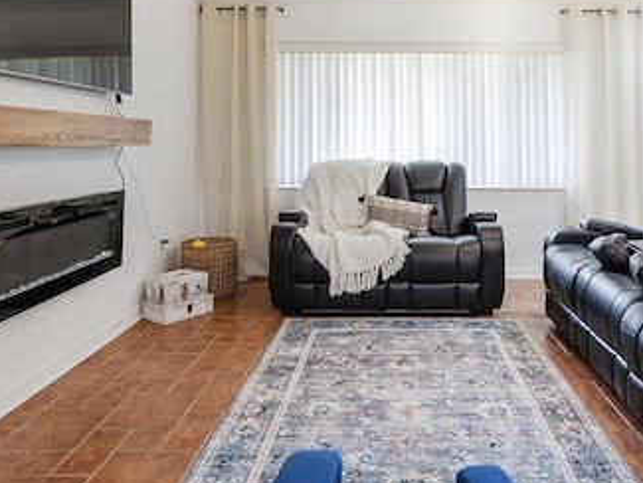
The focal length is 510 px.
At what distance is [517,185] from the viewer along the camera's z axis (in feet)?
15.1

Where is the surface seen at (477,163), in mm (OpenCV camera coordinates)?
(1450, -736, 4584)

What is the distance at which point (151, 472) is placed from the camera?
194 centimetres

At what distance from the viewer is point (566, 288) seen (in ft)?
9.43

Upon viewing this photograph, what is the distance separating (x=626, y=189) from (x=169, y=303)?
3.97 metres

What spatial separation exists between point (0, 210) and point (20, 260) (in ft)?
0.76

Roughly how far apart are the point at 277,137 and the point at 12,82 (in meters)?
2.61

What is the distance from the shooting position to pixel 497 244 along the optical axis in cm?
352

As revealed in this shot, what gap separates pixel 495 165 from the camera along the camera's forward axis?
15.0 ft

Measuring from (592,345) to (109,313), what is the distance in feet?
9.01

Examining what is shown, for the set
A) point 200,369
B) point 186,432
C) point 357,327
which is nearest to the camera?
point 186,432

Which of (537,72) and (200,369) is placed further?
(537,72)

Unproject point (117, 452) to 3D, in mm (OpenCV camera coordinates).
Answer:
(-765, 784, 2069)

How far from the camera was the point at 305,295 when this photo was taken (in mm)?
3610

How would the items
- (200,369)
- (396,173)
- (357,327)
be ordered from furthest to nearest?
(396,173)
(357,327)
(200,369)

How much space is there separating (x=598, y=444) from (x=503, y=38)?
357 centimetres

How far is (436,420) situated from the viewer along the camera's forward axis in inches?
87.5

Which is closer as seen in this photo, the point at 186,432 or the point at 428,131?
the point at 186,432

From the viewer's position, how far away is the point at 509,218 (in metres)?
4.63

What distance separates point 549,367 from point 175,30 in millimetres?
3552

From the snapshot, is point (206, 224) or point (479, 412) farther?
point (206, 224)

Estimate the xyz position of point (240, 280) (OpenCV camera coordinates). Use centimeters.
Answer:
(-71, 32, 467)

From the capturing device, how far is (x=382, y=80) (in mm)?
4548
